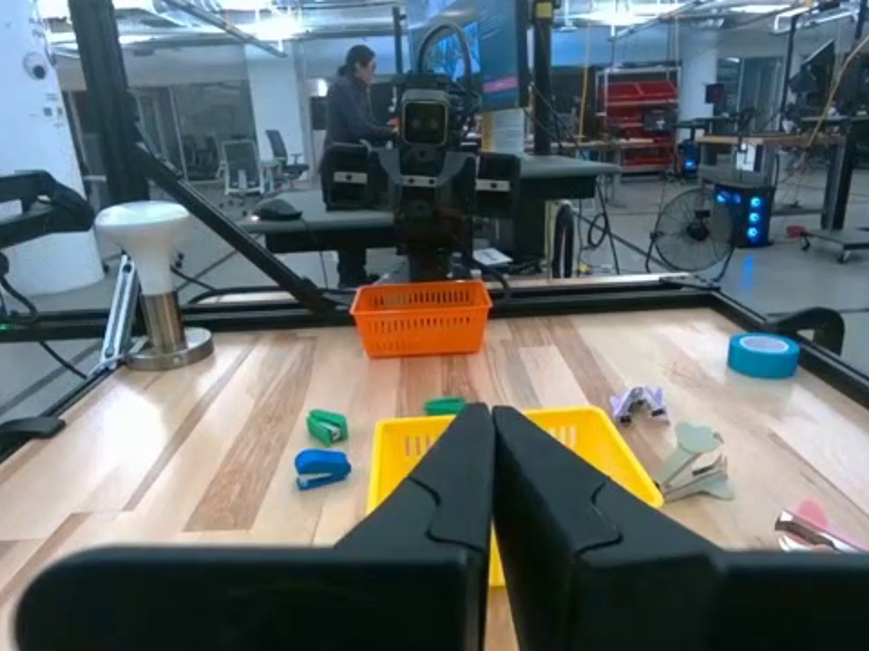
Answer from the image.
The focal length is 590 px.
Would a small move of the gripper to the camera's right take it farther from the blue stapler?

Yes

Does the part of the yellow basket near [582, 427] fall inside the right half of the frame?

Yes

